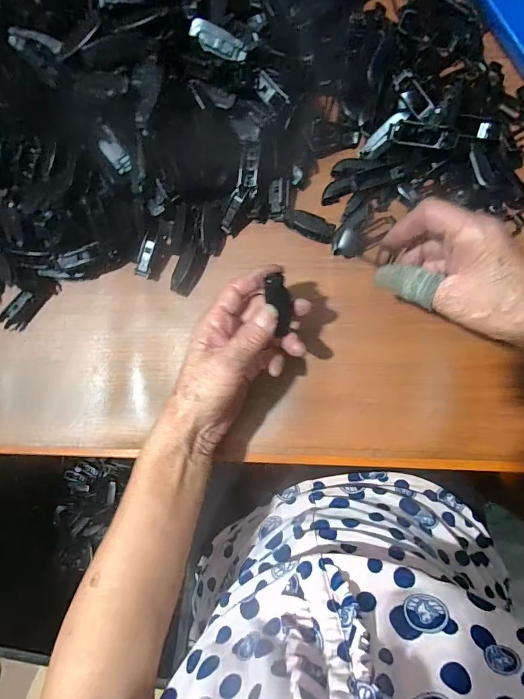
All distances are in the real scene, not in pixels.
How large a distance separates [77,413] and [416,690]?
0.34 metres

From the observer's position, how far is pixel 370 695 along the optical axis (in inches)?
8.16

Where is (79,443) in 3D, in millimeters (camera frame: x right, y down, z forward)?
(-175, 91, 365)

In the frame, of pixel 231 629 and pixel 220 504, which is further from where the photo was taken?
pixel 220 504

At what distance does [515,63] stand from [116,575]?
57.0cm

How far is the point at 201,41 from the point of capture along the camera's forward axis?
1.056 ft

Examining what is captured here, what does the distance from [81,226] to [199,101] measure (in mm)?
149

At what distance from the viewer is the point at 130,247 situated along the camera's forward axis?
1.199 ft

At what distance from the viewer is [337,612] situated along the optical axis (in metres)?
0.28

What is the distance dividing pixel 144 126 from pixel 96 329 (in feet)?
0.62

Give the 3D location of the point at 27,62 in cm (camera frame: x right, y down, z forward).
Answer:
(-19.2, -23.5, 31.0)

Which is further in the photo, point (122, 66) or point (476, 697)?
point (122, 66)

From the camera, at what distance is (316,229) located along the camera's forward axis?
1.175ft

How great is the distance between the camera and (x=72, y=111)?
1.036 ft

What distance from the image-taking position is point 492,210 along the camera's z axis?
0.35 metres

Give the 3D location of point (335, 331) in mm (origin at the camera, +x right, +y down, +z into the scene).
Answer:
(69, -17, 358)

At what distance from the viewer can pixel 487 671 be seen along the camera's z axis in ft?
0.75

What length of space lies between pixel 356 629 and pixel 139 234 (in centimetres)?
36.4

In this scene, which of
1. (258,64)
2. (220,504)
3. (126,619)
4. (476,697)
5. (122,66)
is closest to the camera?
(476,697)

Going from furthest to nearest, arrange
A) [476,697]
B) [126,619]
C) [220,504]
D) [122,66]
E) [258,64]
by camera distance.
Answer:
[220,504]
[258,64]
[122,66]
[126,619]
[476,697]

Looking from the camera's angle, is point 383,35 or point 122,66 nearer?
point 122,66

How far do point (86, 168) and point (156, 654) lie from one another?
15.83 inches

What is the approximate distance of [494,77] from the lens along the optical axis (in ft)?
1.17
